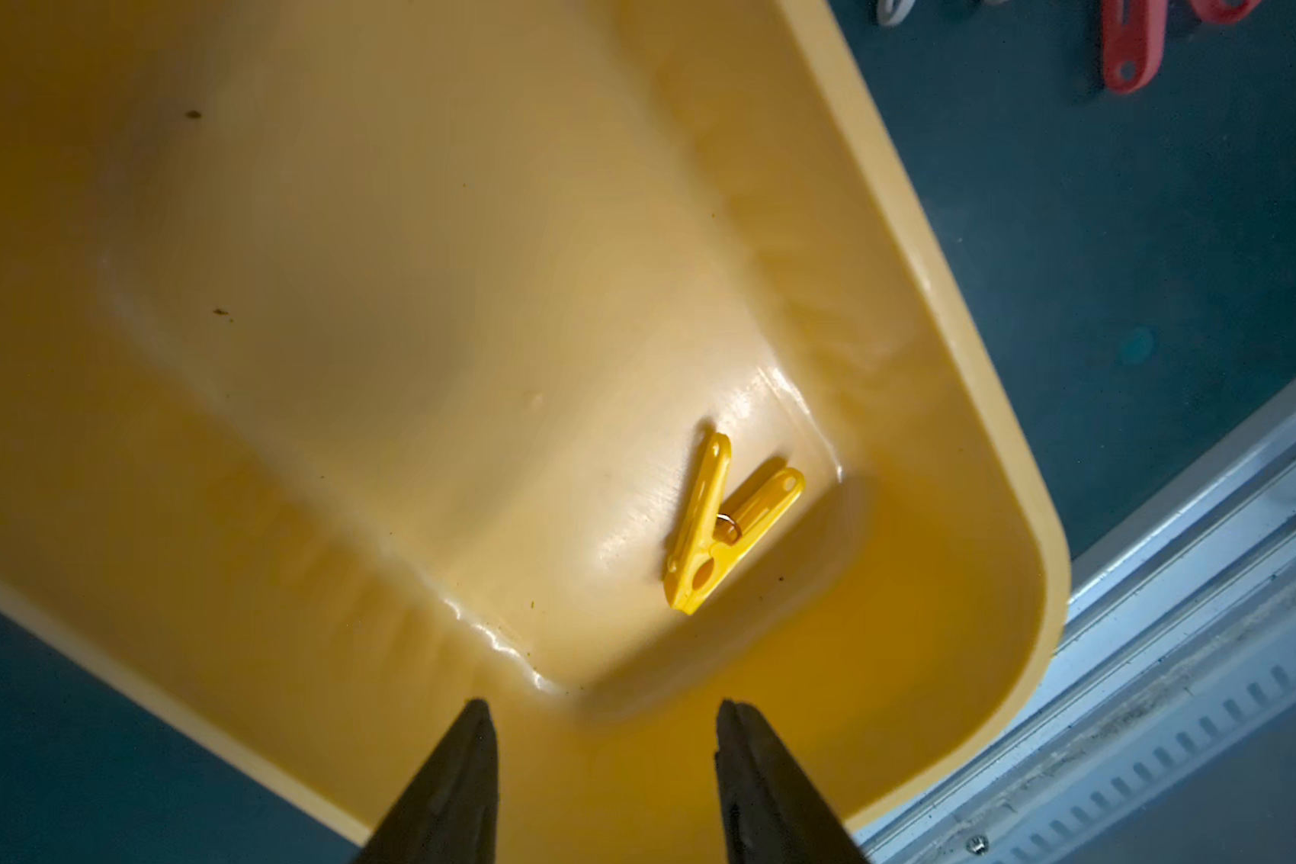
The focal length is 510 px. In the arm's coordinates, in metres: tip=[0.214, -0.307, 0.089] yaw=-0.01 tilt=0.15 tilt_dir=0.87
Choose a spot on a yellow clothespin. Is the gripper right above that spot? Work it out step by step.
Yellow clothespin: at (715, 541)
Where the gripper would land: (594, 528)
Offset right in the picture ≈ 0.036 m
Offset up in the picture ≈ 0.000 m
Picture right, in the arm's axes = (cos(yaw), sin(yaw)) = (cos(-0.01), sin(-0.01)) = (1.000, -0.010)
Picture up, in the arm's axes = (-sin(yaw), cos(yaw)) = (0.010, 1.000)
Move = offset right × picture right + offset up × picture up = 0.036 × (1.000, -0.010) + 0.000 × (0.010, 1.000) = (0.036, 0.000) m
Target = tip + move = (0.214, -0.307) + (0.036, 0.000) = (0.250, -0.307) m
Length of the move = √(0.036² + 0.000²) = 0.036 m
Lined up (within 0.02 m)? 0.036 ≥ 0.02, so no
